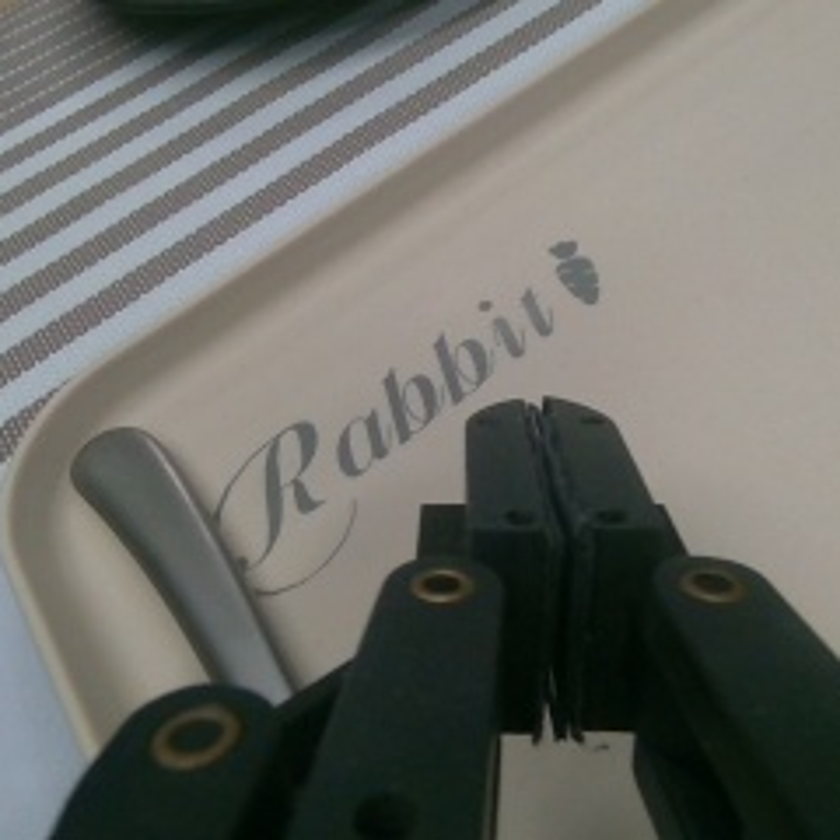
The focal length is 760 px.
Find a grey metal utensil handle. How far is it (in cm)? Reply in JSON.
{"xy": [127, 481], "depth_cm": 15.1}
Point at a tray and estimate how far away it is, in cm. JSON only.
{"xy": [771, 239], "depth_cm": 16.2}
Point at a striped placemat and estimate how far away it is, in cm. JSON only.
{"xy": [15, 197], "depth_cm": 22.7}
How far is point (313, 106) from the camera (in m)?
0.225
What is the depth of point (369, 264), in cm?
18.0
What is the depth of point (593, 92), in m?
0.198
